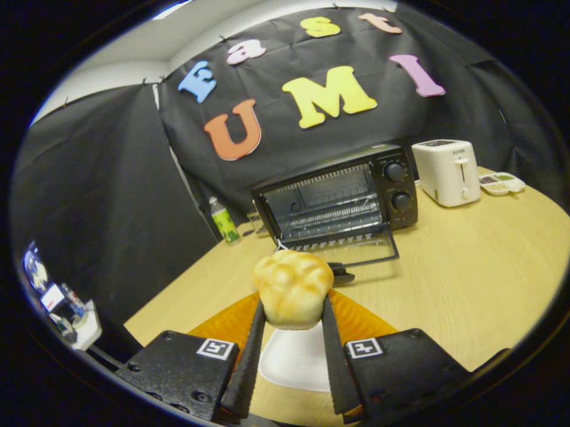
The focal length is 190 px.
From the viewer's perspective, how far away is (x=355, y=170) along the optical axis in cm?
33.2

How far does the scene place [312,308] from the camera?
0.111m

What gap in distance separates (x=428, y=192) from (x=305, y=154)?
0.506m

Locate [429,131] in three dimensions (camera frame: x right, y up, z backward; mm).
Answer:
(572, 389, -550)

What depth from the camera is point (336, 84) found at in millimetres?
623

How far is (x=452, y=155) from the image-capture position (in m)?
0.278

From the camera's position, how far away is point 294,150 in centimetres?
77.9

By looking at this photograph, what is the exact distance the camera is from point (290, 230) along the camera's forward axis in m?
0.490

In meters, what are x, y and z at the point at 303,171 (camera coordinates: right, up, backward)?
(0.036, 0.099, -0.389)

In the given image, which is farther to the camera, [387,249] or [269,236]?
[269,236]

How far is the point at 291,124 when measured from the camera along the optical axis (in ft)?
2.447

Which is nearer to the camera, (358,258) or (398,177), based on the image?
(398,177)

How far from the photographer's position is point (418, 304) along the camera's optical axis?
18.7 centimetres

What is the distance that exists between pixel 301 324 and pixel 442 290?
229 millimetres

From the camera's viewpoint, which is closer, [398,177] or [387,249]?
[398,177]

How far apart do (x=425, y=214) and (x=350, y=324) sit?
1.366 ft

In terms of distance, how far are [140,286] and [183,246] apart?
0.331 m

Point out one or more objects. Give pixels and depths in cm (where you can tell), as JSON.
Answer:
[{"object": "black toaster oven", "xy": [338, 198]}, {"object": "green-labelled bottle", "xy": [222, 220], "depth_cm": 65.6}, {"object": "orange mat", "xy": [360, 320], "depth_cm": 8.8}, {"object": "golden bread roll", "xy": [293, 287], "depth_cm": 12.1}, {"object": "small divided tray", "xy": [501, 182]}, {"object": "white plate", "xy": [295, 362], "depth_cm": 16.4}]
